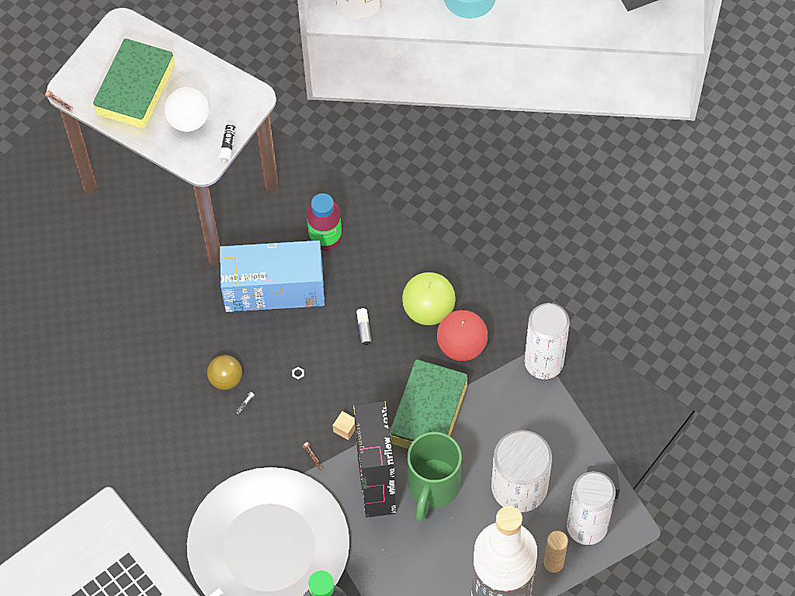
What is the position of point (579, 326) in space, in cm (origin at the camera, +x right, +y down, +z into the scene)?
(31.7, 4.9, 358.6)

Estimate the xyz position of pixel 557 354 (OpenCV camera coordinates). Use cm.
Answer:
(21.1, 7.4, 270.9)

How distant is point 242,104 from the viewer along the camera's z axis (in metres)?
2.685

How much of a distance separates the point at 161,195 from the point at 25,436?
0.401 m

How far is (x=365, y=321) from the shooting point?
280.4 centimetres

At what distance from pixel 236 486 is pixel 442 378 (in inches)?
12.15

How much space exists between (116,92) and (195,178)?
0.155m

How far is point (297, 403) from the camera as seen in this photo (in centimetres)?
276.7

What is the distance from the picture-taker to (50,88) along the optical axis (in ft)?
8.856

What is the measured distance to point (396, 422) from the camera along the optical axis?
8.898 ft

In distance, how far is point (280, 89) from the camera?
149.89 inches

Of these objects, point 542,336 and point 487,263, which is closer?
point 542,336

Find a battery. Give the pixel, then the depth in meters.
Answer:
(364, 327), 2.800 meters

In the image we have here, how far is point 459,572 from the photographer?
2.659m

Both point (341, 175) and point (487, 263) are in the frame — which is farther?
point (487, 263)

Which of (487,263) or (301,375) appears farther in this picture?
(487,263)

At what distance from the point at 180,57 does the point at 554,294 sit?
43.41 inches

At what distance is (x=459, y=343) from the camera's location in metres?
2.741

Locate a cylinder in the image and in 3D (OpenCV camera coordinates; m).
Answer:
[555, 551], at (0.198, 0.318, 2.582)
